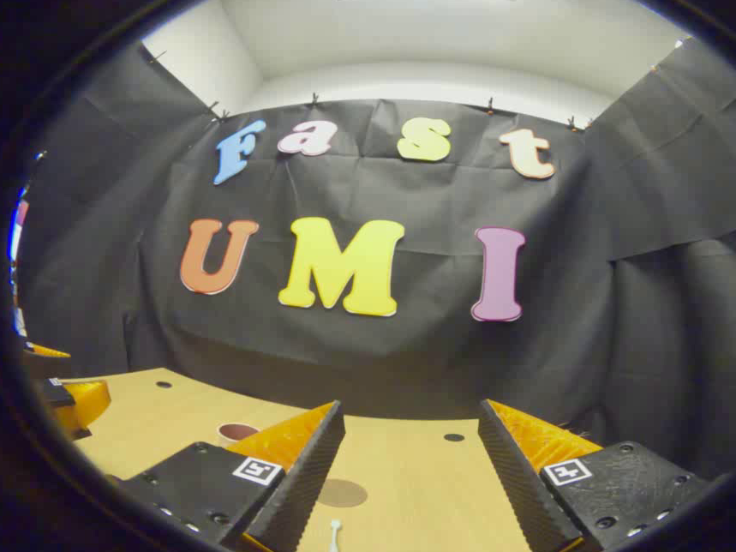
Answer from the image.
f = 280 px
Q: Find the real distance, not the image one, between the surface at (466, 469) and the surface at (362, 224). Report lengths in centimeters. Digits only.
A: 82.3
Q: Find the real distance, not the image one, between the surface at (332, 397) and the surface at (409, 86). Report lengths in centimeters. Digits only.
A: 172.0
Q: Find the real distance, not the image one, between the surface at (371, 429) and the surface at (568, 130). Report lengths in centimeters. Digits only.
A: 155.0
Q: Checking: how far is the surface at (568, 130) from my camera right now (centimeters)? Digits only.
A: 84.1
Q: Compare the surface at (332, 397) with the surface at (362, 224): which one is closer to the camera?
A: surface at (332, 397)
